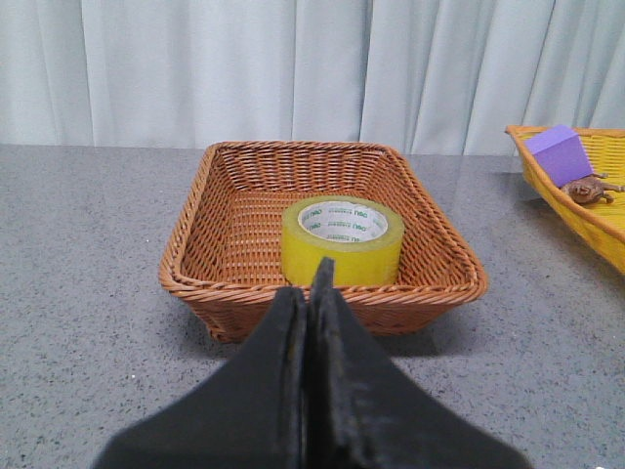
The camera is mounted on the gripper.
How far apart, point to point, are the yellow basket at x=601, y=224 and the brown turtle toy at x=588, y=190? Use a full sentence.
The segment joining the yellow basket at x=601, y=224 and the brown turtle toy at x=588, y=190 has a length of 0.149 metres.
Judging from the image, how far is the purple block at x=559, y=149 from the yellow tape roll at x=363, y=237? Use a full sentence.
From the purple block at x=559, y=149 to the yellow tape roll at x=363, y=237 it is 0.324 metres.
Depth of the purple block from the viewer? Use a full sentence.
The purple block lies at roughly 0.619 metres from the camera.
